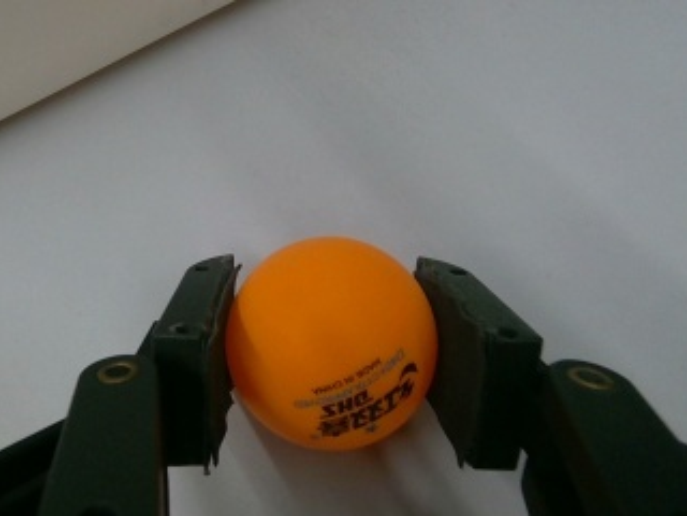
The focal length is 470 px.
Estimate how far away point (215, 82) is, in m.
0.149
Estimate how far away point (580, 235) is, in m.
0.119
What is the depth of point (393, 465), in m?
0.099
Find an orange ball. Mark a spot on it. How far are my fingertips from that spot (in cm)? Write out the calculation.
Where the fingertips would meet: at (314, 293), depth ≈ 11.2 cm
Orange ball: at (331, 334), depth ≈ 6.1 cm
Forward = object depth − fingertip depth = 6.1 − 11.2 = -5.1 cm
Right of the fingertips ≈ -0.2 cm
Down from the fingertips ≈ 0.2 cm
Distance = √(forward² + right² + down²) = √((-5.1)² + (-0.2)² + 0.2²) = 5.1 cm
